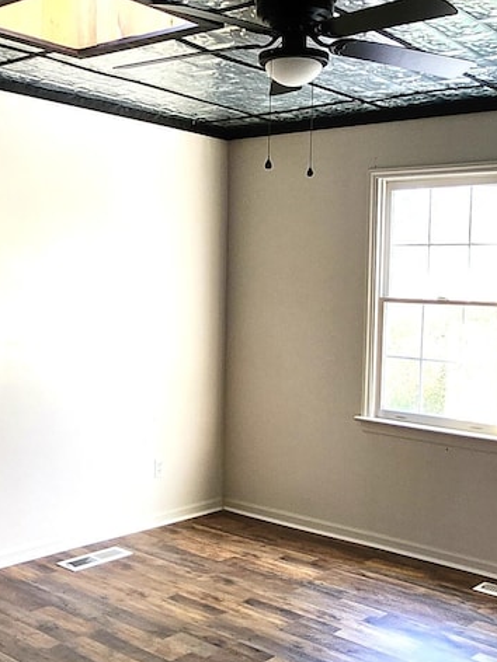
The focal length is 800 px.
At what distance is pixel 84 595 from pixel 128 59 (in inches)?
105

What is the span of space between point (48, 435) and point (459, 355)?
2.45 meters

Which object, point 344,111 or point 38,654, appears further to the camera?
point 344,111

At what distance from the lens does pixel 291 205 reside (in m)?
5.40

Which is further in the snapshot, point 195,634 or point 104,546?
point 104,546

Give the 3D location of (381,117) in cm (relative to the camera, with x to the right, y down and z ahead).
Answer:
(81, -130, 488)

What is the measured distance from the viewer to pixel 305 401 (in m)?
5.38

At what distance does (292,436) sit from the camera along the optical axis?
17.9 feet

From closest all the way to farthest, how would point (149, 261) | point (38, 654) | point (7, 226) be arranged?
1. point (38, 654)
2. point (7, 226)
3. point (149, 261)

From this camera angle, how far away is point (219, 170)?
18.7ft

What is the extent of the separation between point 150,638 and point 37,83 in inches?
116

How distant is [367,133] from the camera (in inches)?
197

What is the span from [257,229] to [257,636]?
113 inches

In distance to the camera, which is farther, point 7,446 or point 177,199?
point 177,199

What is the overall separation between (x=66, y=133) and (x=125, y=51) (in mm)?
1138

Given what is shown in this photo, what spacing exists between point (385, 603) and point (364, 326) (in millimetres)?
1733

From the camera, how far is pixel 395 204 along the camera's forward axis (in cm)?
496

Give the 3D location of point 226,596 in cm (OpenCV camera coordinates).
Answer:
(-11, 138, 414)

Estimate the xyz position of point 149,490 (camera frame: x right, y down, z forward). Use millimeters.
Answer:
(-657, 1061, 5323)

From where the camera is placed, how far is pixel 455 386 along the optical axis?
15.5ft

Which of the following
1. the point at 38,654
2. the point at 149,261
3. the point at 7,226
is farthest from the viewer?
the point at 149,261

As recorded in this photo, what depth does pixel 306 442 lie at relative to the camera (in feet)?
17.6

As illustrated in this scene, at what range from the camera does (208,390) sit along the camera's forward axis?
5.74m
